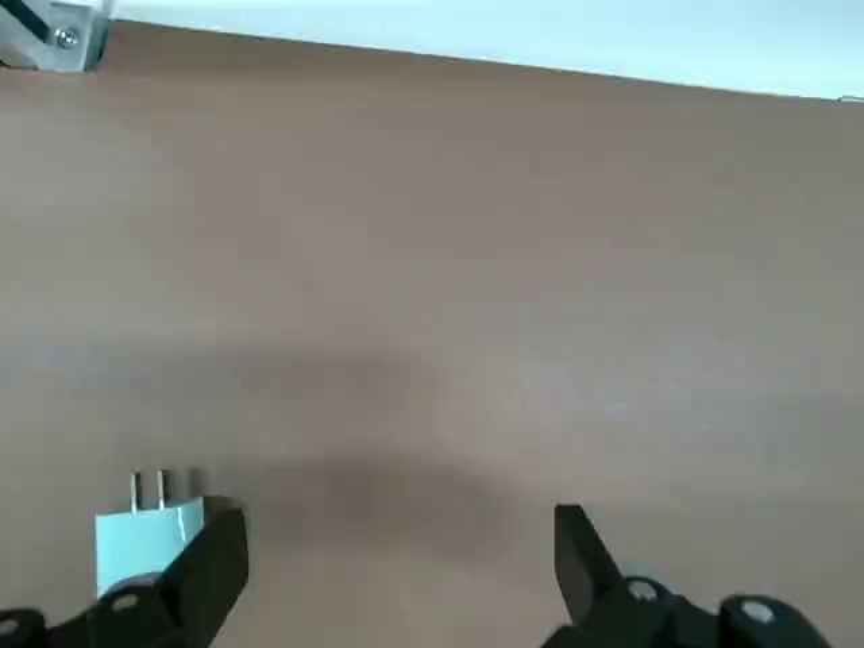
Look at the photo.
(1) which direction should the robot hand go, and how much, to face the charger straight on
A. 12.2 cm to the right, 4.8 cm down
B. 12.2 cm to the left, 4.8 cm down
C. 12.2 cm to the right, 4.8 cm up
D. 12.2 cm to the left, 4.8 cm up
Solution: B
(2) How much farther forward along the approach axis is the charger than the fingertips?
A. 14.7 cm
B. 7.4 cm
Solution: B
